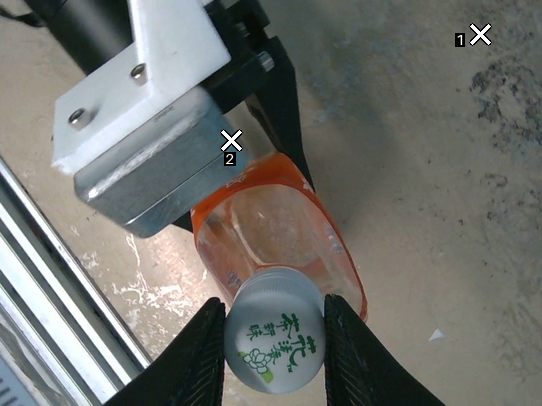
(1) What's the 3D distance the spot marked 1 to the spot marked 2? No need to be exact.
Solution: About 11 in
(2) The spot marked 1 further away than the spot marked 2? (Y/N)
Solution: Y
